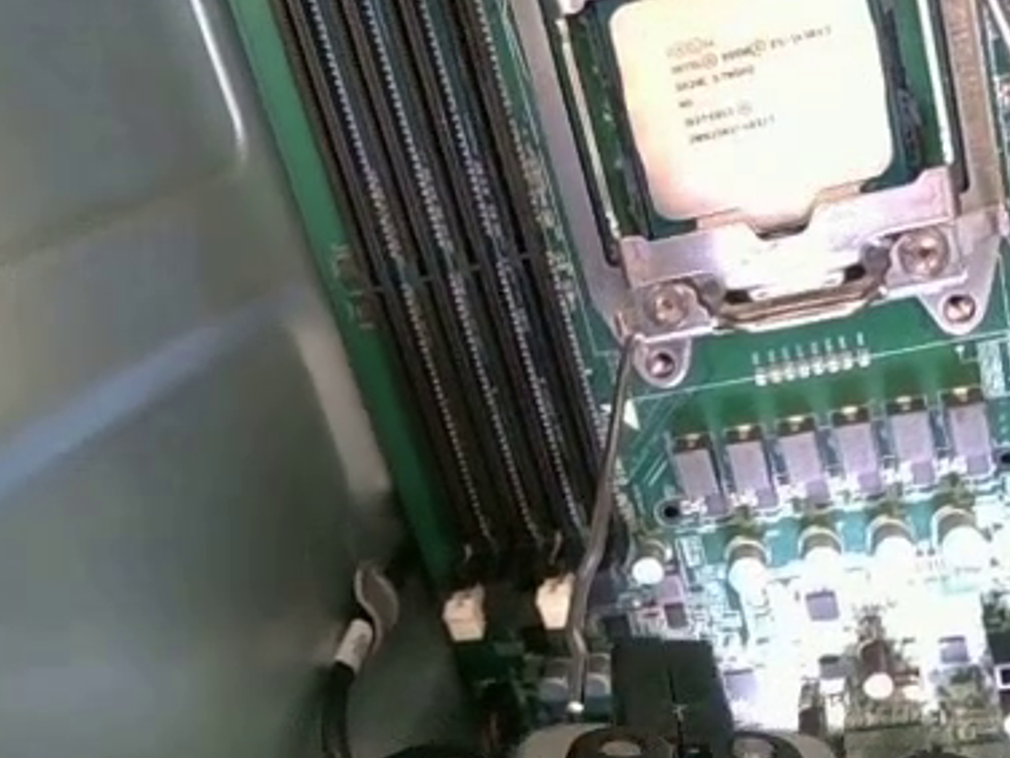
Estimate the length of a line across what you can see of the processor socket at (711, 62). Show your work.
True size ≈ 7.7 cm
Edges: (533, 93), (977, 17)
Size in the image = sqrt((977 - 533)^2 + (93 - 17)^2) = 450 px
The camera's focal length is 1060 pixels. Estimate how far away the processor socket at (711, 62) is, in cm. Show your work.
Distance from the camera = focal length * true size / size in the image = 1060 * 7.7 / 450 = 18.1 cm
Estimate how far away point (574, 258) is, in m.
0.204
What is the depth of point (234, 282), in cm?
19.0
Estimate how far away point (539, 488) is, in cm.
22.0
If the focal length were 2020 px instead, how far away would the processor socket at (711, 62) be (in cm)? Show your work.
Distance from the camera = focal length * true size / size in the image = 2020 * 7.7 / 450 = 34.6 cm
